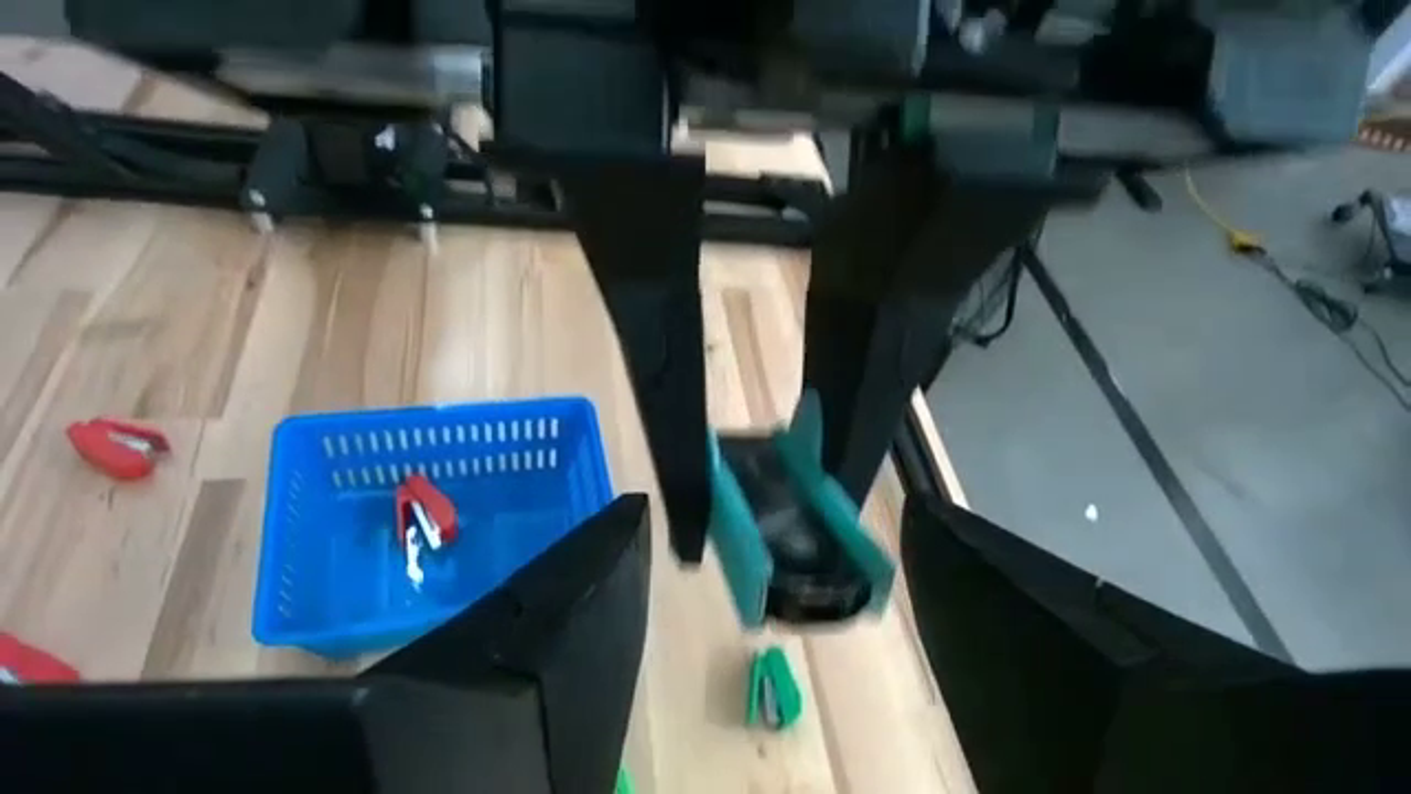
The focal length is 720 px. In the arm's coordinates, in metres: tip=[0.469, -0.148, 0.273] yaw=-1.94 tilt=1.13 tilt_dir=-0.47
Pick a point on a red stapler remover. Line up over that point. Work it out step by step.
Red stapler remover: pixel (424, 519)
Where the gripper would land: (778, 538)
Offset right in the image ~ -0.112 m
Offset up in the image ~ 0.146 m
Image right, in the arm's axes = (cos(yaw), sin(yaw)) = (cos(-1.94), sin(-1.94)) = (-0.361, -0.933)
Image up, in the arm's axes = (-sin(yaw), cos(yaw)) = (0.933, -0.361)
Move = offset right * image right + offset up * image up = -0.112 * (-0.361, -0.933) + 0.146 * (0.933, -0.361) = (0.177, 0.052) m
New position = tip + move = (0.469, -0.148) + (0.177, 0.052) = (0.646, -0.096) m
Length of the move = sqrt(0.177**2 + 0.052**2) = 0.184 m
Lined up before the move (within 0.02 m)? 0.184 >= 0.02, so no
